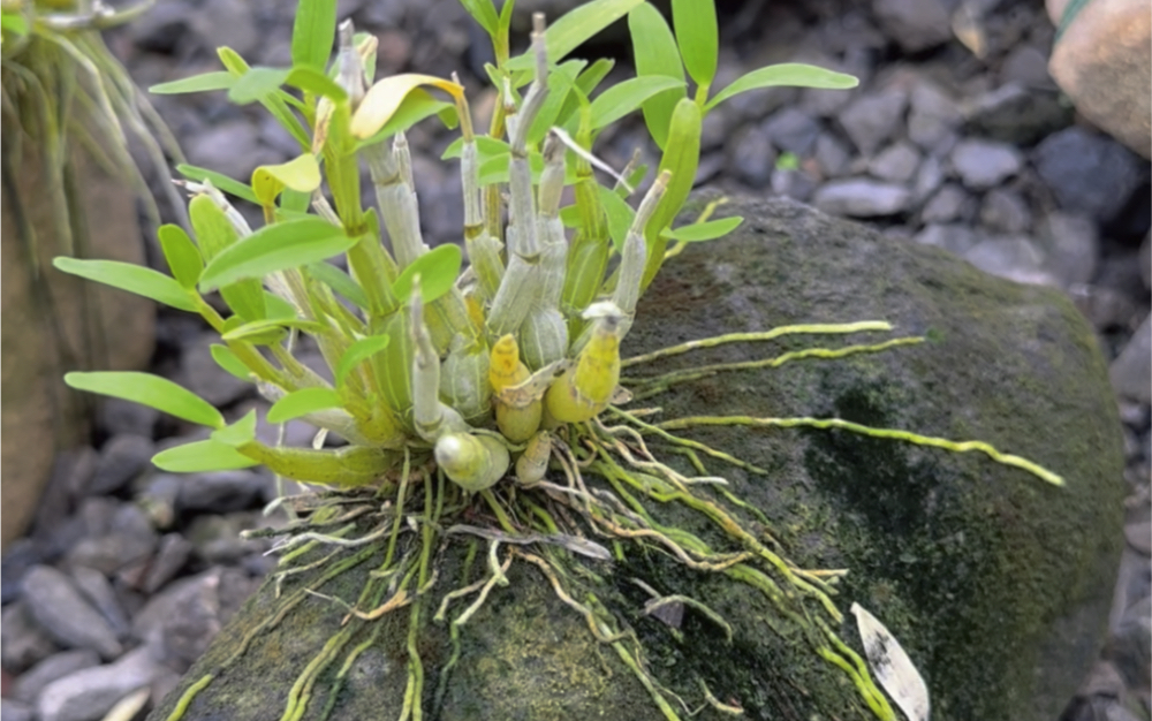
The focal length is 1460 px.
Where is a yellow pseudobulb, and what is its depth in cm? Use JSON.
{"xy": [590, 370], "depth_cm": 40.3}
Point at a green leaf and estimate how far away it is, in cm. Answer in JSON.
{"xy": [149, 394], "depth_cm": 38.6}
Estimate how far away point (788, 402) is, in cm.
50.2
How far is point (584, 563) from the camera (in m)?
0.441
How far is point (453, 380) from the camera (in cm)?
42.2
